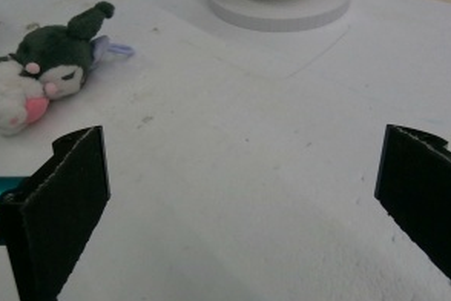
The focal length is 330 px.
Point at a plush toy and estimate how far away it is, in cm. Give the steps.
Location: (26, 79)
Edges: (26, 37), (66, 95)
Size in pixels = √((66 − 26)² + (95 − 37)²) = 70 px
Real size ≈ 5.3 cm
Distance from the camera = focal length × real size ÷ size in pixels = 330 × 5.3 ÷ 70 = 25.0 cm
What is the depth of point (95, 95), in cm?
29.6
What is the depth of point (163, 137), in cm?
25.2
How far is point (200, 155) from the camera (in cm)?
23.6
